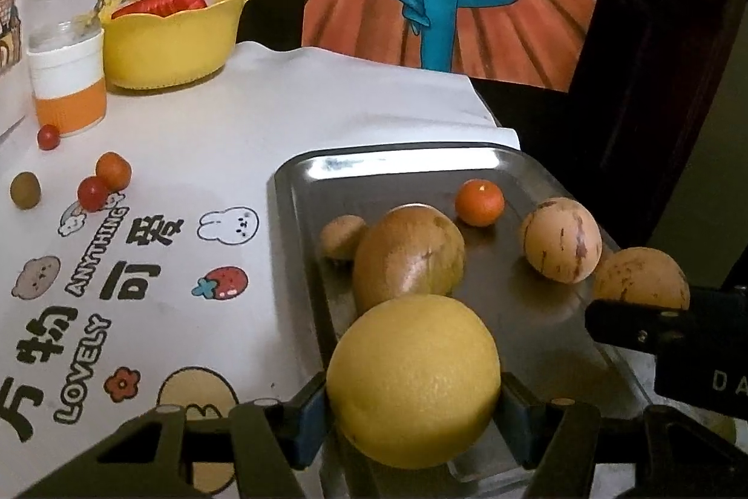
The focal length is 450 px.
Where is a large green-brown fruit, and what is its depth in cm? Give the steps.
Location: (410, 255)
Edges: (353, 266), (464, 241)
Apparent span = sqrt((464 - 353)^2 + (266 - 241)^2) = 114 px
Physical span ≈ 5.4 cm
Distance = focal length * physical span / apparent span = 450 * 5.4 / 114 = 21.3 cm
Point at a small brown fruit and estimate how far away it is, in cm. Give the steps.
Location: (342, 235)
Edges: (331, 260), (349, 215)
Apparent span = sqrt((349 - 331)^2 + (260 - 215)^2) = 48 px
Physical span ≈ 2.7 cm
Distance = focal length * physical span / apparent span = 450 * 2.7 / 48 = 25.3 cm
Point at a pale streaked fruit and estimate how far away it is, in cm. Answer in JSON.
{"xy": [560, 241], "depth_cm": 24.2}
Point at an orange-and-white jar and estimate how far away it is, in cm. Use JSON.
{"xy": [67, 86], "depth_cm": 29.9}
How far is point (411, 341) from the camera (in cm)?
12.6
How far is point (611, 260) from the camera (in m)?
0.194
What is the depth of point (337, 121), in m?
0.410
